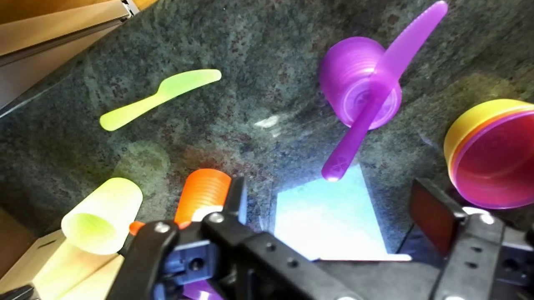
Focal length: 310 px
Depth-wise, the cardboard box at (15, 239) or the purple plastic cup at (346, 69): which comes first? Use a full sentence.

Checking the cardboard box at (15, 239) against the purple plastic cup at (346, 69), the one with less depth is the purple plastic cup.

